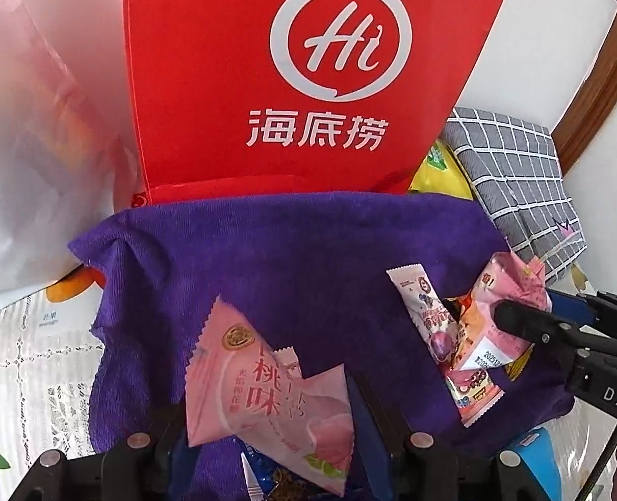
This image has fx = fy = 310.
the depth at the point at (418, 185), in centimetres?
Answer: 29.1 cm
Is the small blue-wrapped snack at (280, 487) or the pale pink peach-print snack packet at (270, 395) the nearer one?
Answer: the pale pink peach-print snack packet
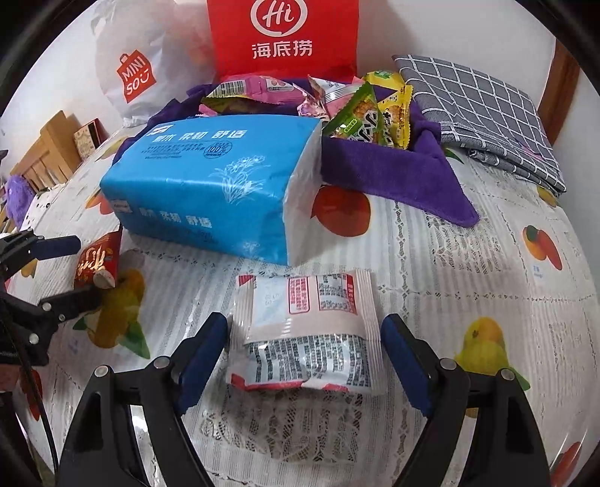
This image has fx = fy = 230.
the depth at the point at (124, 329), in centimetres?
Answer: 11.0 cm
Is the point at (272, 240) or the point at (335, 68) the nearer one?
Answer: the point at (272, 240)
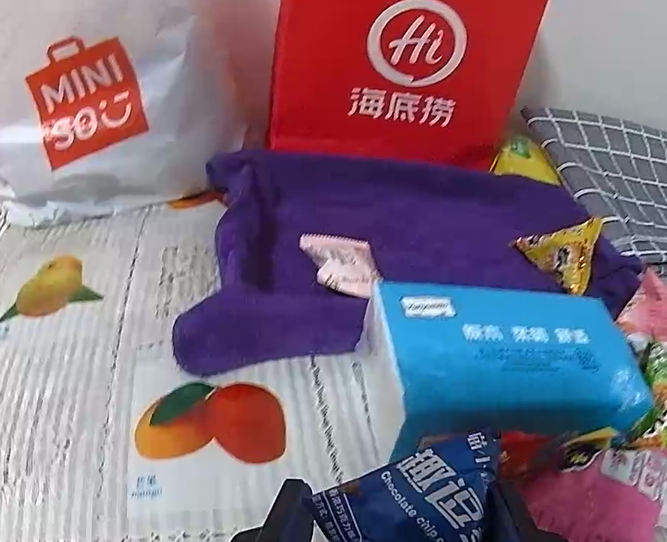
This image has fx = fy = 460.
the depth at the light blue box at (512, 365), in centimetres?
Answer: 20.5 cm
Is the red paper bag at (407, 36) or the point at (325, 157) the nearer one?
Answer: the red paper bag at (407, 36)
